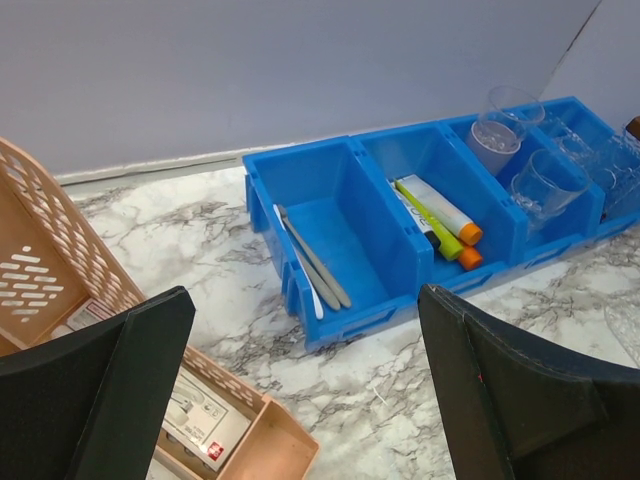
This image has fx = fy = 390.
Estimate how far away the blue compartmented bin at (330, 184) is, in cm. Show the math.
Actual size ~ 24.9 cm
Edge pixels: (419, 124), (470, 289)
Size in the image = sqrt((470 - 419)**2 + (289 - 124)**2) = 173 px
Depth = focal length * actual size / size in the image = 390 * 24.9 / 173 = 56.1 cm
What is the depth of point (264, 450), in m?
0.405
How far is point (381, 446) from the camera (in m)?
0.425
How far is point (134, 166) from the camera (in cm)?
60.0
